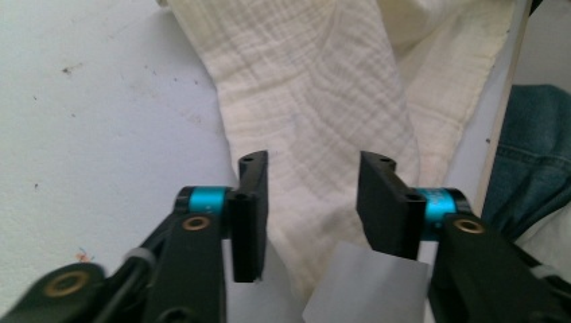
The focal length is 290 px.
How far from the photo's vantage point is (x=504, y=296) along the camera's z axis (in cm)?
5.0

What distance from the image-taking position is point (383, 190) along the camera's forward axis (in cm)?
8.5

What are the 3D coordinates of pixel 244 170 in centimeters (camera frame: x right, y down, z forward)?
(-1.3, 0.3, 9.3)

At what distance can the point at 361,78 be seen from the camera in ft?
0.500

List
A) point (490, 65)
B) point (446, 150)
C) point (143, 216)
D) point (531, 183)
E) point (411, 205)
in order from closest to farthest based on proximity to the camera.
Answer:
1. point (411, 205)
2. point (143, 216)
3. point (446, 150)
4. point (490, 65)
5. point (531, 183)

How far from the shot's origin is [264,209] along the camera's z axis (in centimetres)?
8.9

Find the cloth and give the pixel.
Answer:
(317, 86)

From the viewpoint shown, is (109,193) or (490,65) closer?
(109,193)

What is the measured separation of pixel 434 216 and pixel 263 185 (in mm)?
48

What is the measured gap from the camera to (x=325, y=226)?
11.9 centimetres

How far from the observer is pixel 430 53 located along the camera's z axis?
0.701 feet

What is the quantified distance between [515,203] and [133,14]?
338mm

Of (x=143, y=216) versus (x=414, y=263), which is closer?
(x=414, y=263)

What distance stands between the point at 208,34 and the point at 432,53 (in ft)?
0.533

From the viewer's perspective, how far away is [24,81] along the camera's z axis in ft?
0.623

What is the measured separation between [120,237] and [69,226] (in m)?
0.026

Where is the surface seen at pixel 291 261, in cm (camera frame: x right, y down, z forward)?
(0.2, 3.8, 11.1)

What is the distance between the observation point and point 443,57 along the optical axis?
212mm
